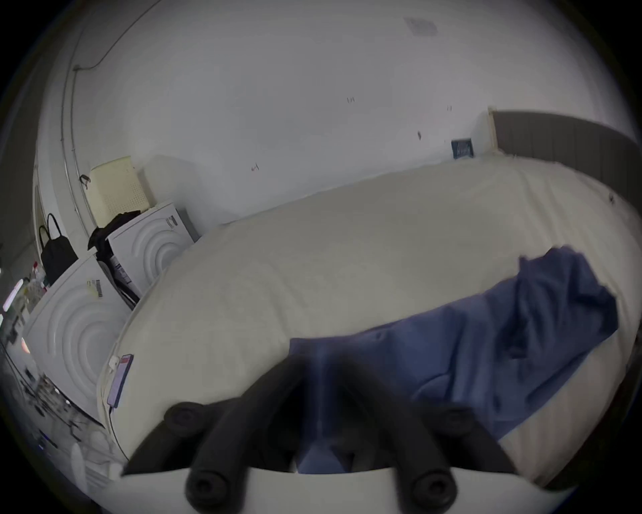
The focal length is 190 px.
Query: How far does the spot at pixel (348,300) sit from the spot at pixel (433,180)? In cm, please. Round it.
Result: 60 cm
Query: distance camera the spot at pixel (274,146)
In cm, please. Round it.
Result: 94 cm
Query: Need depth of the spot at pixel (369,112) from the camera. In cm, please. Round it.
Result: 82 cm
Query: Where along the depth axis is the spot at pixel (347,152), counting from the camera? In cm, please. Round it.
Result: 95 cm
